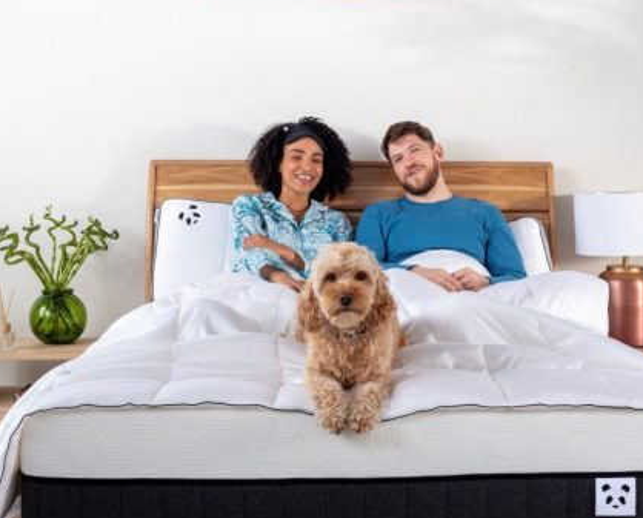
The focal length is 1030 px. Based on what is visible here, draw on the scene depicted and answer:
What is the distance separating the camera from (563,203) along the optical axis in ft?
13.9

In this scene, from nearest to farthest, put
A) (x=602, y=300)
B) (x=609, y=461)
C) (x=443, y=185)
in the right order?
(x=609, y=461), (x=602, y=300), (x=443, y=185)

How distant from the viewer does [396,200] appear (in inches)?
156

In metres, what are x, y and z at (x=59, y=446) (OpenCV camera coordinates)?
(-0.56, 0.40, 2.25)

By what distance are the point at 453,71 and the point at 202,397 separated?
2.38m

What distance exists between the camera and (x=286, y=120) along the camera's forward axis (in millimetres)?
4258

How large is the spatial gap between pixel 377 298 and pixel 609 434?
1.93ft

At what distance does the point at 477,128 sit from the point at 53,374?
2.16 metres

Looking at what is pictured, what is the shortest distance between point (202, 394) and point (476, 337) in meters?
0.88

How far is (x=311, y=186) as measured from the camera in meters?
3.90

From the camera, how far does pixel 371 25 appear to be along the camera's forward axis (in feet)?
13.8

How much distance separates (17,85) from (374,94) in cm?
146

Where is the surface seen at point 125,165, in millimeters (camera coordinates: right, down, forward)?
(-802, -385, 4272)

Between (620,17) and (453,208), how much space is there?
1132mm

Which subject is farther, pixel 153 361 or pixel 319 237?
pixel 319 237

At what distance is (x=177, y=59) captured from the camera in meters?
4.25

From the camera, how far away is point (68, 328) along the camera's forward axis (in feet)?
12.8

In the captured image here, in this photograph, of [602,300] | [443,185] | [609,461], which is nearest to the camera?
[609,461]

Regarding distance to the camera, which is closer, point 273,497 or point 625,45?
point 273,497

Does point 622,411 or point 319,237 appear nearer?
point 622,411

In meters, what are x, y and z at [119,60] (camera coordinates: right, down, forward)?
(-0.83, -0.81, 4.25)

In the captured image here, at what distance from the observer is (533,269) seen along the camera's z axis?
3.88 metres

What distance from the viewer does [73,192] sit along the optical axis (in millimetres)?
4279
